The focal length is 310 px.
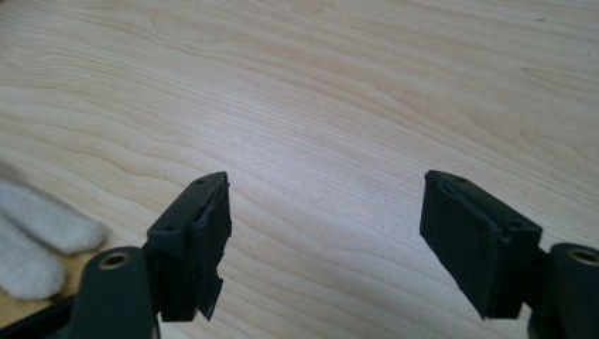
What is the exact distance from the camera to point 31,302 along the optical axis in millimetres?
141

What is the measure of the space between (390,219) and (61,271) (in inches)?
6.51

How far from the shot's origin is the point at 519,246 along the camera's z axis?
0.064 meters

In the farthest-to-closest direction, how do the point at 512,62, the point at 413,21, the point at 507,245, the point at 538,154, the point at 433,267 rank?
the point at 413,21 > the point at 512,62 > the point at 538,154 > the point at 433,267 > the point at 507,245

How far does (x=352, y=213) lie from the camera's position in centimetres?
16.8

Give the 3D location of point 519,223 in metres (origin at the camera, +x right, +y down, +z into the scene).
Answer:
(0.047, 0.012, 0.065)

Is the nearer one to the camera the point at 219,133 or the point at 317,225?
the point at 317,225

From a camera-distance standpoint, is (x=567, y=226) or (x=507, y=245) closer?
(x=507, y=245)

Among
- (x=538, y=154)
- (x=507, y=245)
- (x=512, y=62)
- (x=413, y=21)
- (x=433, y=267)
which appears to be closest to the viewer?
(x=507, y=245)

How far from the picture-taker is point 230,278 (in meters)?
0.155

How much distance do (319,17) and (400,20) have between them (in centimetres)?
6.5

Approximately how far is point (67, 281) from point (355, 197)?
0.153 metres

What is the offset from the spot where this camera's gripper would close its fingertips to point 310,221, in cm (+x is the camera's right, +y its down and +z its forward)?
(-0.3, 2.2, 5.5)

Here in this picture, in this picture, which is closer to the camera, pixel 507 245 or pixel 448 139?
pixel 507 245

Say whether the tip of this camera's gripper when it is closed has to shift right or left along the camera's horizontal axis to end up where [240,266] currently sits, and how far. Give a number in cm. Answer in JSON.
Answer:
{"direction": "left", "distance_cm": 3.9}

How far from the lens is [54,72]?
0.802 feet

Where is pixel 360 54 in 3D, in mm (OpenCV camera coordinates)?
(46, -86, 229)

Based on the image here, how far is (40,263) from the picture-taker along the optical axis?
5.72 inches

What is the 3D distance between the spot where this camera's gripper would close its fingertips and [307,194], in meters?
0.064

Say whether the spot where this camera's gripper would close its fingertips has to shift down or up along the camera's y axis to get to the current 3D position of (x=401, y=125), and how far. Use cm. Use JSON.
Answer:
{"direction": "up", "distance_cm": 3.5}

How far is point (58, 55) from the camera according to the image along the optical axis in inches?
10.05

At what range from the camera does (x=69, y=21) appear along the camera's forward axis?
0.918 ft

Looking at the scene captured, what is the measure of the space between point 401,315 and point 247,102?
158 millimetres

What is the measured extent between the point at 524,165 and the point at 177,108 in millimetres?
224

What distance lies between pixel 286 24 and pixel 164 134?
0.134m

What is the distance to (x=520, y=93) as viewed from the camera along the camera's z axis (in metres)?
0.202

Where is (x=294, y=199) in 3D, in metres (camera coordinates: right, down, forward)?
(-0.003, 0.017, 0.174)
